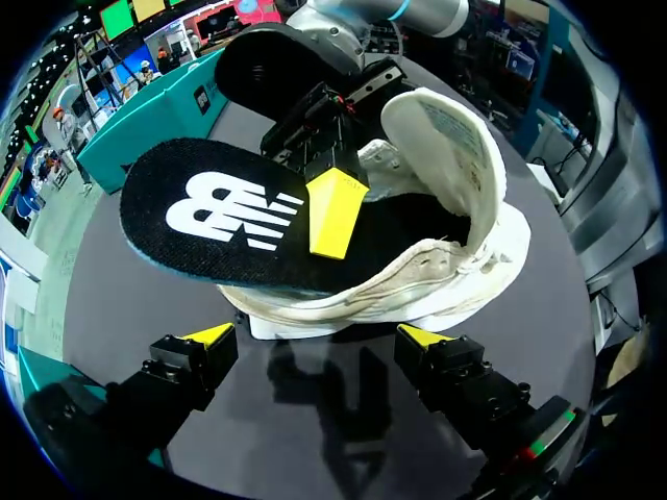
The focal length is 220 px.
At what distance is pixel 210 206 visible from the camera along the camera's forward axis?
0.067m

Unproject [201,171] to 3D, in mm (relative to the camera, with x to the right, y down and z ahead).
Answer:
(-45, -28, 67)

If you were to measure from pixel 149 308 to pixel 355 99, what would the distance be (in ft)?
0.964

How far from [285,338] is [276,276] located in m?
0.113

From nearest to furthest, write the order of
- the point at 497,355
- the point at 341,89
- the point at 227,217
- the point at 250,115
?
1. the point at 227,217
2. the point at 341,89
3. the point at 497,355
4. the point at 250,115

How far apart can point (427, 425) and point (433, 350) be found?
13.8 centimetres

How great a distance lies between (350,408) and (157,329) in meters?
0.217

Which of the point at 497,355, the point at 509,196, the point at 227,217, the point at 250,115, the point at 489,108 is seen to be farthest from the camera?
the point at 489,108

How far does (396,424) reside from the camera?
13.5 cm

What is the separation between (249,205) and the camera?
0.079m

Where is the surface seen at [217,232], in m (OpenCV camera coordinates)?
(-0.036, -0.006, 0.067)

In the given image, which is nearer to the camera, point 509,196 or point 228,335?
point 228,335

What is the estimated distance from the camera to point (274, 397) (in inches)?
6.05

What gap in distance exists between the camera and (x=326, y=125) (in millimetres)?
116

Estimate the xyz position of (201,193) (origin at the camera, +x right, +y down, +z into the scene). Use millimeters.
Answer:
(-43, -19, 66)

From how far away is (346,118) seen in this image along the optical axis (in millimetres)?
111

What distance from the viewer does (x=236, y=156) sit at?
8.0 cm

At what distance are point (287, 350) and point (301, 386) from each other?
35mm

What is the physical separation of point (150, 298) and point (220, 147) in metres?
0.235

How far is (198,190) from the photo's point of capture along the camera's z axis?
0.213 feet

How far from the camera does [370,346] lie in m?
0.170

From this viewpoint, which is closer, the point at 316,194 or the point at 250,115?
the point at 316,194

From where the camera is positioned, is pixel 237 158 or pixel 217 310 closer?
pixel 237 158
